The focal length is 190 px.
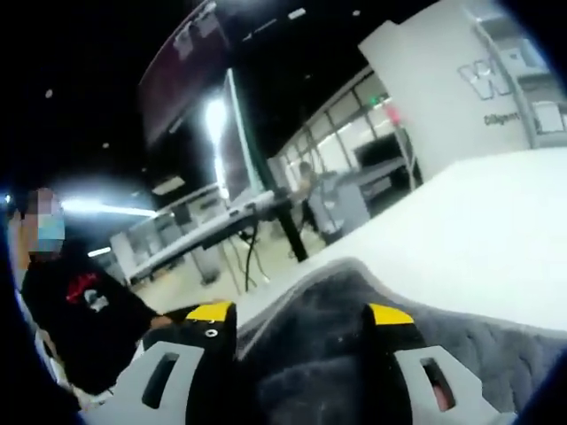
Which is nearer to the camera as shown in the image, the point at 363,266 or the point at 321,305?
the point at 321,305

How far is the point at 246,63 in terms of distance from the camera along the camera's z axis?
1984mm

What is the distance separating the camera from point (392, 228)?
11.72 inches

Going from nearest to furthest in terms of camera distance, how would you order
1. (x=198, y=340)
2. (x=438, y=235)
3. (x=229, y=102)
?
1. (x=198, y=340)
2. (x=438, y=235)
3. (x=229, y=102)

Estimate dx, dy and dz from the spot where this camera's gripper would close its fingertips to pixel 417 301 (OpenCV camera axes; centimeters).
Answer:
(9.5, 1.5, 0.0)

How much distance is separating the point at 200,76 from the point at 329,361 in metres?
0.52

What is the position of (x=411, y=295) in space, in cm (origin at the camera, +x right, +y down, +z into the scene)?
(10.7, 6.9, 14.0)

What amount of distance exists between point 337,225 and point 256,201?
6.852 feet

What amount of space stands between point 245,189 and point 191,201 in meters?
4.56

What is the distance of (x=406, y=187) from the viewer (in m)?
2.16

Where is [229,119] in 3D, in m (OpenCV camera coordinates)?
(-0.115, -0.179, 0.280)

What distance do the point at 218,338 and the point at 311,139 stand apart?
5.06 m

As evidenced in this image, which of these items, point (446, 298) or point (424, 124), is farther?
point (424, 124)

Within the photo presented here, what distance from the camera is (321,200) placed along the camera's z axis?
7.689 feet

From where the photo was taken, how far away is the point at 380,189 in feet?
6.60

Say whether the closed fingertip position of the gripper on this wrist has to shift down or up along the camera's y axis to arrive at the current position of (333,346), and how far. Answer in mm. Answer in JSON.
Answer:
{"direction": "down", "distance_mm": 31}

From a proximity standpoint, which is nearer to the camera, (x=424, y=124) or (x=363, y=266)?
(x=363, y=266)

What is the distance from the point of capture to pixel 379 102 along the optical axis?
2.70m

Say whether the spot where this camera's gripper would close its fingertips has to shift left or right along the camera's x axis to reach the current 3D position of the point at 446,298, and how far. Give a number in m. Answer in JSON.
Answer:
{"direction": "right", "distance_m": 0.115}

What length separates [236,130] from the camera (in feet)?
0.88

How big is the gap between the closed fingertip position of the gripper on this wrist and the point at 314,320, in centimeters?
3.0

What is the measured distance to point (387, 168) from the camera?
2.03m

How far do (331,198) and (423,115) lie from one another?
5.555 ft

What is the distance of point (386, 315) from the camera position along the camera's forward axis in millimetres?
88

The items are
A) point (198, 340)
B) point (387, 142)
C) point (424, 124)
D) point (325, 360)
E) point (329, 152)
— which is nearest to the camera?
point (198, 340)

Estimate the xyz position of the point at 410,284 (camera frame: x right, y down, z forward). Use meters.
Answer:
(0.113, 0.063, 0.153)

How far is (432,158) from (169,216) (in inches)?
208.66
